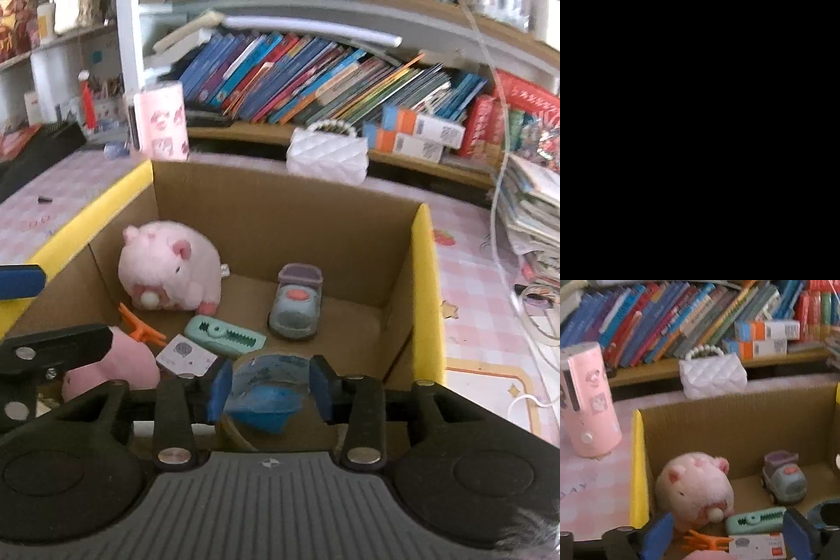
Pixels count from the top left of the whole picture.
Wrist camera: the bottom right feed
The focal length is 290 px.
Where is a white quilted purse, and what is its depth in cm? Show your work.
Location: (712, 374)
Edge pixels: (680, 375), (742, 365)
Size in the image = √((742 - 680)² + (375 - 365)²) = 63 px
Real size ≈ 12.4 cm
Distance from the camera = focal length · real size / size in the image = 290 · 12.4 / 63 = 57.1 cm
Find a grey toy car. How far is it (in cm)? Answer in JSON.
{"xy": [784, 478], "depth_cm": 31.2}
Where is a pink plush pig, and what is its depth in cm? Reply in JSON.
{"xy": [695, 486], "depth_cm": 23.5}
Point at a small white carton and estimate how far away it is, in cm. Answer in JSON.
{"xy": [757, 548], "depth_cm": 26.4}
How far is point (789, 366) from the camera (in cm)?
67.9
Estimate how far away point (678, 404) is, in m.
0.294
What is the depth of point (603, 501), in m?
0.343
